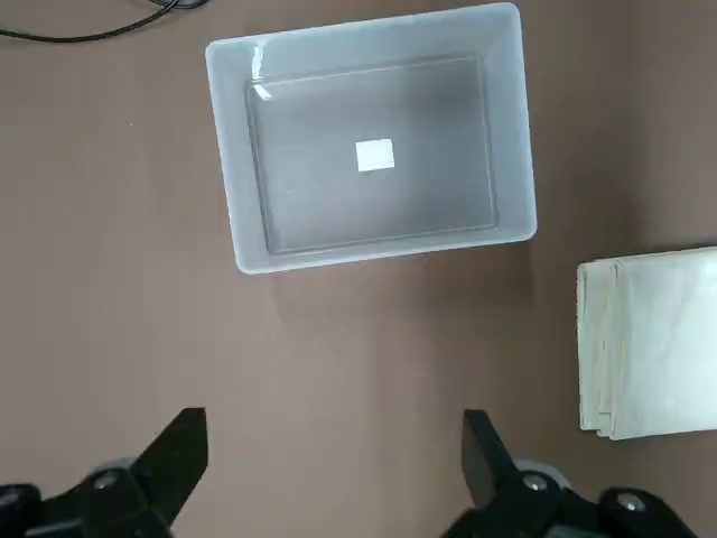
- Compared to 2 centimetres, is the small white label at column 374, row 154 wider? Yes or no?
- yes
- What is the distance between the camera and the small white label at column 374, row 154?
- about 21.8 inches
